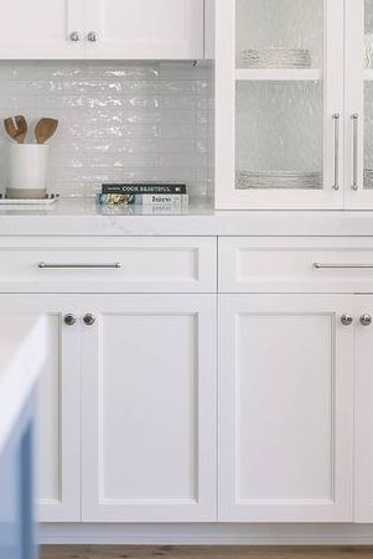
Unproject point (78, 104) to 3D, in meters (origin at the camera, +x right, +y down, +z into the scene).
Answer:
(-0.34, -0.55, 3.47)

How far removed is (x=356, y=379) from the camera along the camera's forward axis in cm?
291

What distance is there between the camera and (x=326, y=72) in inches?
115

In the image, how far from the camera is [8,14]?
310 cm

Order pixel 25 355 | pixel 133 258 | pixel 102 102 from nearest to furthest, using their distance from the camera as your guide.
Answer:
pixel 25 355, pixel 133 258, pixel 102 102

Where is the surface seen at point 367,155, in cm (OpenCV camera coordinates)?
(49, -33, 295)

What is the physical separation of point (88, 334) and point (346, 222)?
0.73 metres

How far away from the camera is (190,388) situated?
2906 millimetres

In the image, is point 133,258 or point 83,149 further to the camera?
point 83,149

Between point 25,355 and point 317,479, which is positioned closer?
point 25,355

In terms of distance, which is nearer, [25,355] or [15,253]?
[25,355]

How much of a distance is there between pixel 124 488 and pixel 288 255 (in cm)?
75

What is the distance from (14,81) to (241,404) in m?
1.30

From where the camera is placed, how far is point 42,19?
10.2 ft

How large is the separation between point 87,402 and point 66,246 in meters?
0.41

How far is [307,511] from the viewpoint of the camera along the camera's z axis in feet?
9.65

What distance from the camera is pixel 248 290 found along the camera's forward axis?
287 cm

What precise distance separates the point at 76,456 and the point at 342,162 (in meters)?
1.05

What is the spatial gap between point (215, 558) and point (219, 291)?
0.71 metres

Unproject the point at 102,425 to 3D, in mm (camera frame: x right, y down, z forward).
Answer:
(-221, 383, 2918)

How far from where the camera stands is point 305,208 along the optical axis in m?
2.95

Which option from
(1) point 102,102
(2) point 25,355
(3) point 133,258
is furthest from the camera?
(1) point 102,102

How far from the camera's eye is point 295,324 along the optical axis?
9.47 ft
